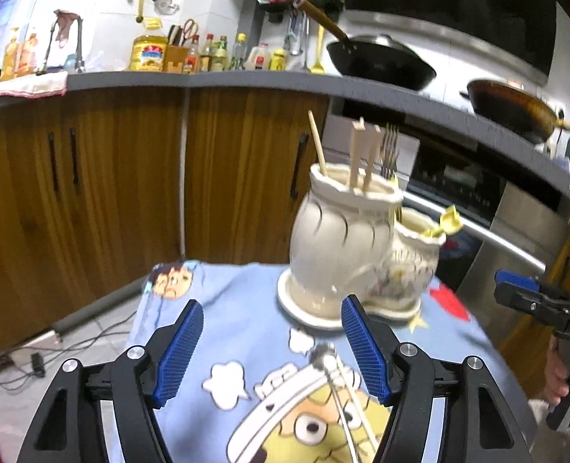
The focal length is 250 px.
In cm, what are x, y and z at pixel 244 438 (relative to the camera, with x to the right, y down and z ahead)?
(-2.7, 14.8, 13.1)

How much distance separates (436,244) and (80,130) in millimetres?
736

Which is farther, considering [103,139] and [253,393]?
[103,139]

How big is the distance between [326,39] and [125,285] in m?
1.300

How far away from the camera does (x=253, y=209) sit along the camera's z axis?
26.02 inches

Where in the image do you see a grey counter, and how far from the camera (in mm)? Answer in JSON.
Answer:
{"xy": [234, 82], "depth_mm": 530}

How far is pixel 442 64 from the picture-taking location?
2.169 ft

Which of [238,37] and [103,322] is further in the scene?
[238,37]

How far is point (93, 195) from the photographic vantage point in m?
0.524

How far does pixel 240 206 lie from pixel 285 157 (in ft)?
0.671

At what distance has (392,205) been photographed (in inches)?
7.10

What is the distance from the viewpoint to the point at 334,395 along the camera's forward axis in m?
0.177

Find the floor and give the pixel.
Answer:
[17,413]

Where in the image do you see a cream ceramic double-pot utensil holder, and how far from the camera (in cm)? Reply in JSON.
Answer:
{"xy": [338, 251], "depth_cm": 19.1}

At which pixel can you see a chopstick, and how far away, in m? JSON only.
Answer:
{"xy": [359, 412], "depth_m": 0.163}

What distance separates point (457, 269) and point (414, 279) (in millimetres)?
314

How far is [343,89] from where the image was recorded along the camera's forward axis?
409 millimetres

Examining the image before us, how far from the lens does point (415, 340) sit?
24.4cm

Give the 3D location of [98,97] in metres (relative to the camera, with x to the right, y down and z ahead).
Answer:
(-0.462, -0.346, 0.424)

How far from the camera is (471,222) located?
347mm

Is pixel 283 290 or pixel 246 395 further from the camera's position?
pixel 283 290

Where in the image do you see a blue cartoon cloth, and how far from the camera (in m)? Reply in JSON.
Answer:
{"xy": [242, 360], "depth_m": 0.193}
